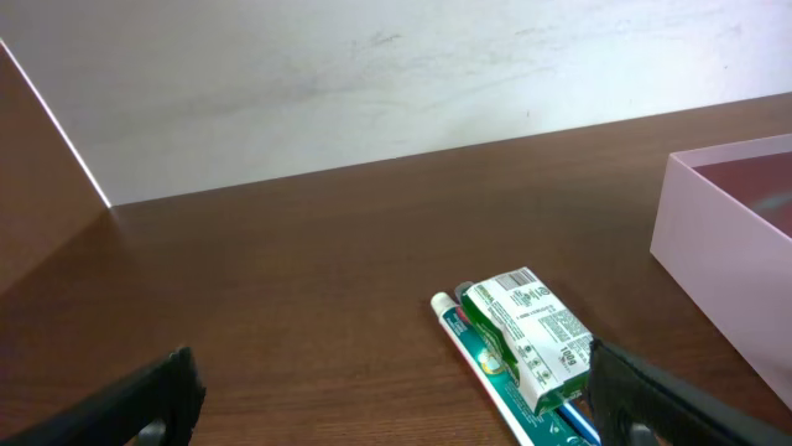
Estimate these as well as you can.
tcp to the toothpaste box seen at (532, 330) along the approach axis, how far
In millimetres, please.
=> 121 mm
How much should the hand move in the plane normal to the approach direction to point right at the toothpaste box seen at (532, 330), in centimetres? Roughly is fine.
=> right by 8 cm, down by 9 cm
